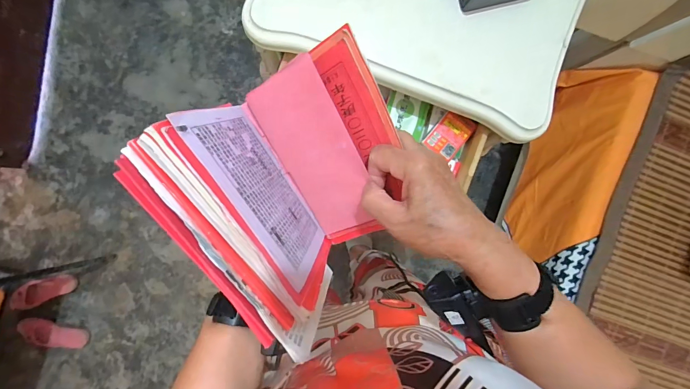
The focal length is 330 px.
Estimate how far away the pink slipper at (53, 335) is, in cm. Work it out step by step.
Edges: (17, 326), (87, 343)
Physical size across the view ≈ 24.7 cm
Apparent size = √((87 − 17)² + (343 − 326)²) = 72 px
Depth = focal length × physical size / apparent size = 330 × 24.7 / 72 = 113.2 cm
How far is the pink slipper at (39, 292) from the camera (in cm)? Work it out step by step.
Edges: (9, 306), (76, 278)
Physical size across the view ≈ 24.5 cm
Apparent size = √((76 − 9)² + (306 − 278)²) = 73 px
Depth = focal length × physical size / apparent size = 330 × 24.5 / 73 = 110.8 cm
